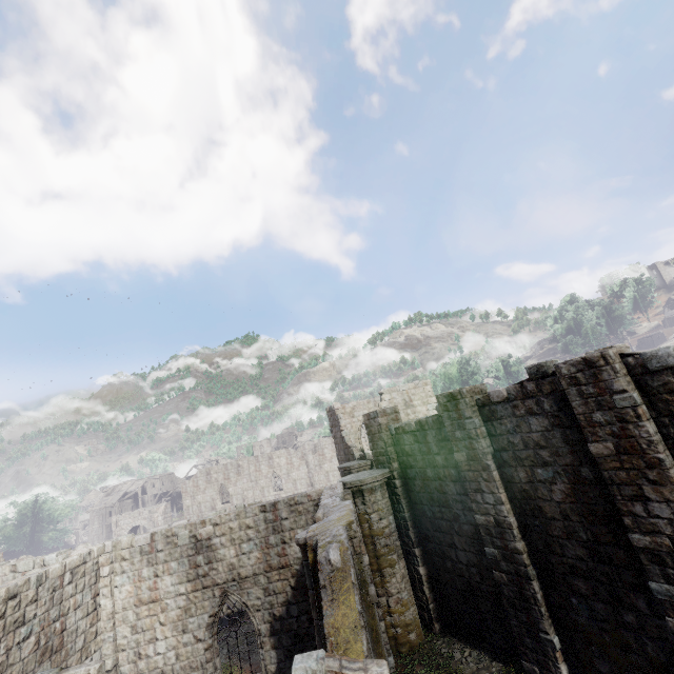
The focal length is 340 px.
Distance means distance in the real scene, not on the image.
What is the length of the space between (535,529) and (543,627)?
8.23 ft

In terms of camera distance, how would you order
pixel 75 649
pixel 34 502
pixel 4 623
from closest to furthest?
pixel 4 623, pixel 75 649, pixel 34 502

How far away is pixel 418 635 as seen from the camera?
505 inches

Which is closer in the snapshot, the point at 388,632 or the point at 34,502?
the point at 388,632

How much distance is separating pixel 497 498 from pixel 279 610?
356 inches

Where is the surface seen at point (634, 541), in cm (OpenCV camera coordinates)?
(668, 460, 756)

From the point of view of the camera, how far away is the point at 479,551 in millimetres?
11500

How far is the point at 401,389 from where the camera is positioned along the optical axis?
23.1m

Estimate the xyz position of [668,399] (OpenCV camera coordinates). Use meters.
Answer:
(7.16, 1.36, 7.29)

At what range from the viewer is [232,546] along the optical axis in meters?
13.1

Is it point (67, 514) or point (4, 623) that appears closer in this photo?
point (4, 623)

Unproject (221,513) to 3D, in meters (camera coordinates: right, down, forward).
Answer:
(-4.75, 7.27, 13.89)

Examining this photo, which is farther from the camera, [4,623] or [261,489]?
[261,489]

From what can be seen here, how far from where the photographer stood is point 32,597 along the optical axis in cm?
1011

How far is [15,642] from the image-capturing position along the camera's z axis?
937 centimetres

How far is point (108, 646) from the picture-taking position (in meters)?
12.1

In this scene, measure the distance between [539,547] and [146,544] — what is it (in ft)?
45.8

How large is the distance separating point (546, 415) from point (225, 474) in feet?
169

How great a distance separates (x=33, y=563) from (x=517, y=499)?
18.1m

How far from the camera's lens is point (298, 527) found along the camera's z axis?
43.2 ft

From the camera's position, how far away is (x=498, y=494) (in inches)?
407

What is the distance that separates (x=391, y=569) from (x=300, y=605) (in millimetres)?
3650

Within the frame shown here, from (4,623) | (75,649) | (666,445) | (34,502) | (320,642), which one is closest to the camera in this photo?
(666,445)
